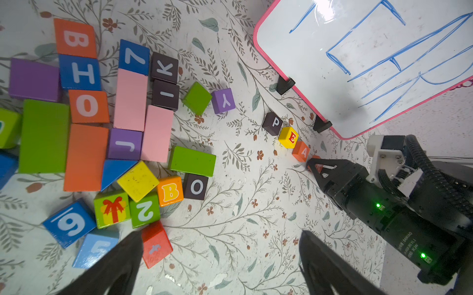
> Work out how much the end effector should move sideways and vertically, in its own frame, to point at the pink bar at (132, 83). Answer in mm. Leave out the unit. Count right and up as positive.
-102, 64
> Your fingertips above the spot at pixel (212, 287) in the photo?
yes
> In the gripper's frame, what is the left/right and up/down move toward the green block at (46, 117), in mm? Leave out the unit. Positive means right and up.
-157, 44
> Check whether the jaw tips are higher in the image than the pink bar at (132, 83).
no
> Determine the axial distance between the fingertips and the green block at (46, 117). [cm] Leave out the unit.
7.9
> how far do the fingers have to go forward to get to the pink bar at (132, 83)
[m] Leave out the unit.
0.129
